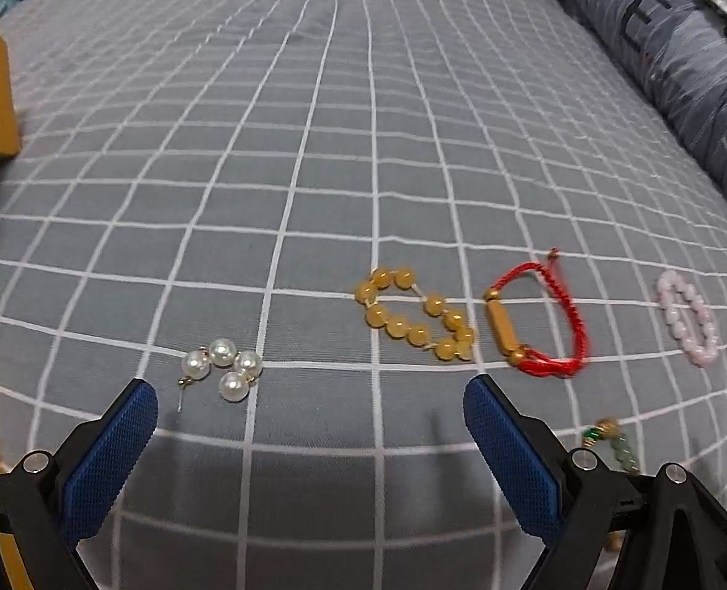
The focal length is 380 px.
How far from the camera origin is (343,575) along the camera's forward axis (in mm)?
112

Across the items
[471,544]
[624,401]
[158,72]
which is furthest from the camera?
[158,72]

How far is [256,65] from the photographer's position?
0.319m

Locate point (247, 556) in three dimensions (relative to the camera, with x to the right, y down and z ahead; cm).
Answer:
(-3.8, 9.6, 11.0)

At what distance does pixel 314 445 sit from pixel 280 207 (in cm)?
13.1

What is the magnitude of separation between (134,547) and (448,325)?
16.6 cm

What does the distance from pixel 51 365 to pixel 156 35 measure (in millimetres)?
468

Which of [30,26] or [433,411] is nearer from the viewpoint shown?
[433,411]

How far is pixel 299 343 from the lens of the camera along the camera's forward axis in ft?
0.529

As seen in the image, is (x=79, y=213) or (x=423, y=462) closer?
(x=423, y=462)

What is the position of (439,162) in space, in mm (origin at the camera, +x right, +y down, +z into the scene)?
(56, -93, 256)

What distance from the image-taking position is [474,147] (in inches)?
10.99

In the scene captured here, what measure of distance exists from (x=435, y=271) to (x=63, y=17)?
83.8cm

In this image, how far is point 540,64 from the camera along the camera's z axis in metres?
0.466

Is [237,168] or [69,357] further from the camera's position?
[237,168]

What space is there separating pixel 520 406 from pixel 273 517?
0.115 meters

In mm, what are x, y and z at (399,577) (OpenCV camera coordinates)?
(18, 106, 114)

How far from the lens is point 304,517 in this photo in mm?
122

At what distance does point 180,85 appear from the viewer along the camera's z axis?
0.927 feet

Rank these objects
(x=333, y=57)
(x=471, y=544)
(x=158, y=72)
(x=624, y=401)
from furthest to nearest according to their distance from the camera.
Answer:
1. (x=333, y=57)
2. (x=158, y=72)
3. (x=624, y=401)
4. (x=471, y=544)

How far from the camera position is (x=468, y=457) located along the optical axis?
144 millimetres

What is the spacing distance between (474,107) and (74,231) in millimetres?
352

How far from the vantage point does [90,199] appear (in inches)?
7.41
